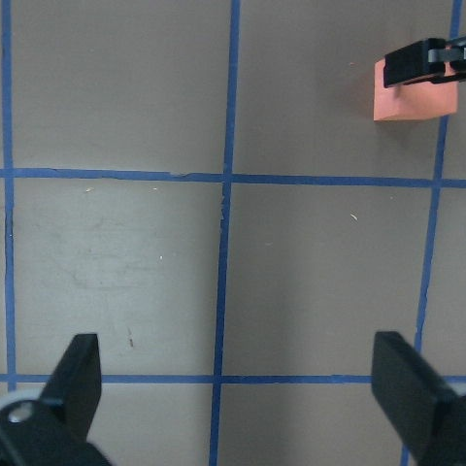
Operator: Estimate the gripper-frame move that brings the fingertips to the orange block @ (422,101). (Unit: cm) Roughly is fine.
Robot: You'd move 20 cm right, 10 cm up and 32 cm forward.
